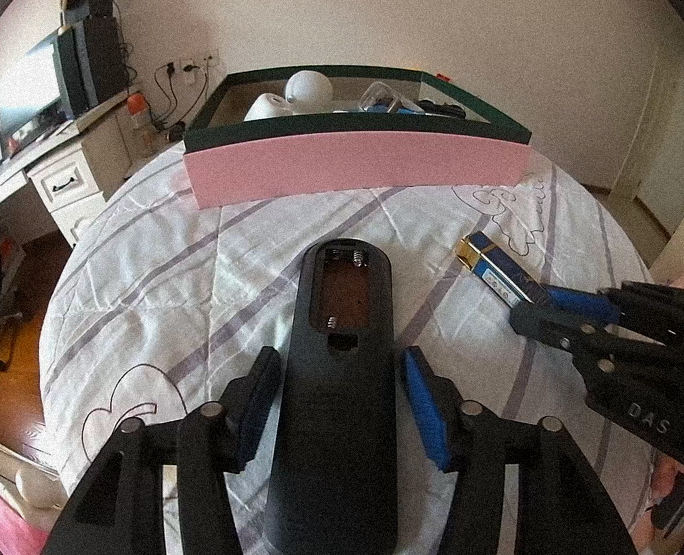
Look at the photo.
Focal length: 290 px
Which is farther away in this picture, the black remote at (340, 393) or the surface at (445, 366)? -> the surface at (445, 366)
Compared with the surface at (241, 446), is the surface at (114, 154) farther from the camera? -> yes
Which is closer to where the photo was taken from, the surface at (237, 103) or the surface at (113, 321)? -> the surface at (113, 321)
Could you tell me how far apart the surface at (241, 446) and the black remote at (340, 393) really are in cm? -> about 3.9 centimetres
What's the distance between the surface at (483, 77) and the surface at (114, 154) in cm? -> about 168.5 centimetres
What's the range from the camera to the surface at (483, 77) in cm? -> about 108.4 centimetres
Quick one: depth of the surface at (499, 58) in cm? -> about 99.5 centimetres
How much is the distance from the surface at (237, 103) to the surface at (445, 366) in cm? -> about 37.0 centimetres
